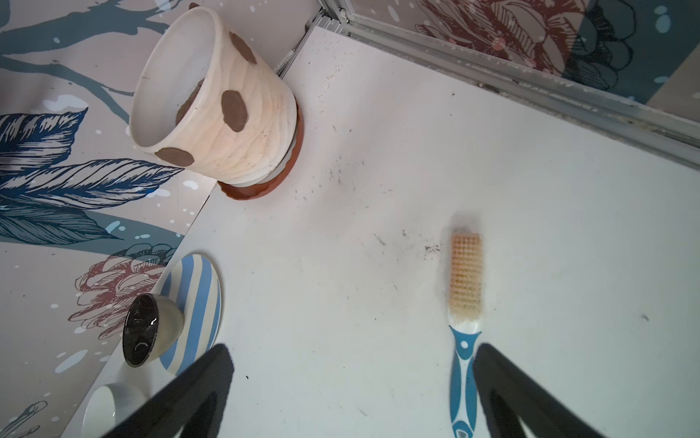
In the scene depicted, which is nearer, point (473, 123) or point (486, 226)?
point (486, 226)

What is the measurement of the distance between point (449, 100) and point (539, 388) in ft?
1.062

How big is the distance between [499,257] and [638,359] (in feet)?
0.396

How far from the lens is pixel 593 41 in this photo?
0.255 meters

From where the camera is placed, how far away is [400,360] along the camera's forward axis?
28.5cm

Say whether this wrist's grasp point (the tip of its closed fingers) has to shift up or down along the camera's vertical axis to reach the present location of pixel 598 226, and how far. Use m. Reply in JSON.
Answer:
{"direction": "up", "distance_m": 0.042}

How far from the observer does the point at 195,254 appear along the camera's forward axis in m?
0.490

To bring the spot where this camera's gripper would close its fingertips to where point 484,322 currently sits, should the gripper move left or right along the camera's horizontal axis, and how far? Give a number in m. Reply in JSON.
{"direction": "right", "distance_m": 0.138}

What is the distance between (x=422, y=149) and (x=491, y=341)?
221 mm

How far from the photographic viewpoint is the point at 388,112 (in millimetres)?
364

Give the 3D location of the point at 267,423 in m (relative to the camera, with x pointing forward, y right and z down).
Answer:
(0.347, -0.119, 0.273)

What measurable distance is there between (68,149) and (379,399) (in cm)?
59.1

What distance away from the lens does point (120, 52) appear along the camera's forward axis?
38.4 centimetres

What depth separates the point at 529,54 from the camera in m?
0.315

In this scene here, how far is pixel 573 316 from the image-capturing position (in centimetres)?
22.5

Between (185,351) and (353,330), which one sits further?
(185,351)

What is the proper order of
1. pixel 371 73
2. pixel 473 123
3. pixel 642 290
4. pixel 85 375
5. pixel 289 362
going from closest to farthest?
1. pixel 642 290
2. pixel 473 123
3. pixel 289 362
4. pixel 371 73
5. pixel 85 375

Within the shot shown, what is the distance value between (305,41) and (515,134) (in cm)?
42.9

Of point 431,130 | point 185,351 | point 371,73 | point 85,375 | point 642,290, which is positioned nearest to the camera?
point 642,290

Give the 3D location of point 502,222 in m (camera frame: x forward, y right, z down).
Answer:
(0.267, 0.164, 0.006)

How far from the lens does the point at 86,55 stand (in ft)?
1.190

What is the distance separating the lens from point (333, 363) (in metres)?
0.321

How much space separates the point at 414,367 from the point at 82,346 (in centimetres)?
75.8

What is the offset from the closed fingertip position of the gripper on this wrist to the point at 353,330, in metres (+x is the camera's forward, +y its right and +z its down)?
(0.224, 0.002, 0.087)

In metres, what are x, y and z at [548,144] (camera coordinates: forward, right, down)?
(0.262, 0.211, -0.072)

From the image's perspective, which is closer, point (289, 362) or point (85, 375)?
point (289, 362)

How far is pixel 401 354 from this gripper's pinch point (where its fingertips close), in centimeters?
22.3
